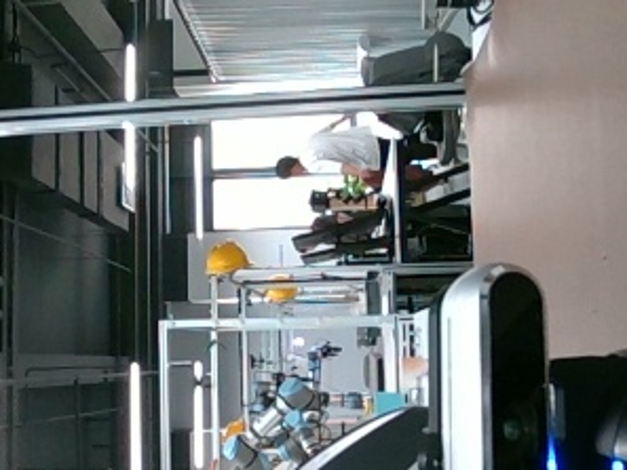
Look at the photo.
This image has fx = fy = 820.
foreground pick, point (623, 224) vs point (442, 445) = point (442, 445)
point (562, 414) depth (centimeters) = 27.4
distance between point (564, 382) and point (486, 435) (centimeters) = 4.2
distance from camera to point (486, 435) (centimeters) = 25.4
